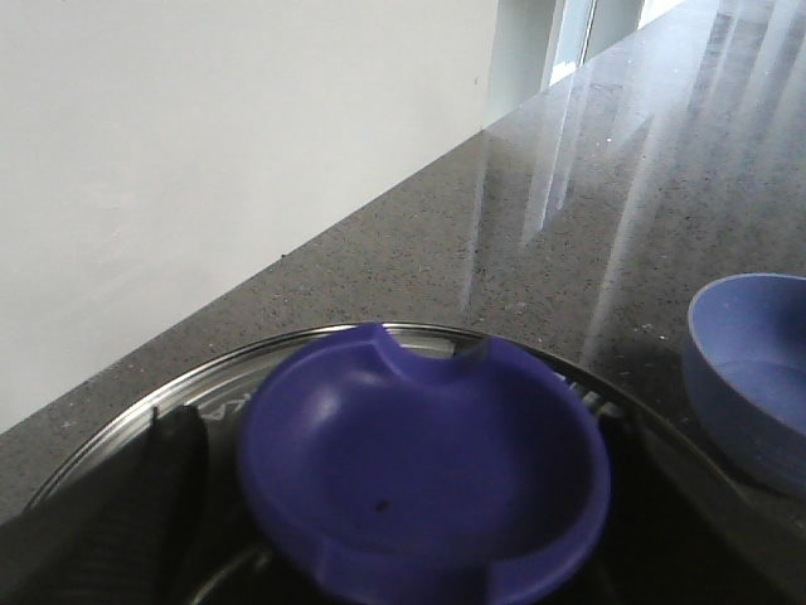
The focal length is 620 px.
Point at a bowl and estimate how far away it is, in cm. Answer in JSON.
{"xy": [409, 478], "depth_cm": 10.1}
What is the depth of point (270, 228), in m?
0.460
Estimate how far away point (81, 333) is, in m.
0.355
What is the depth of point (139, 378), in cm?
37.2
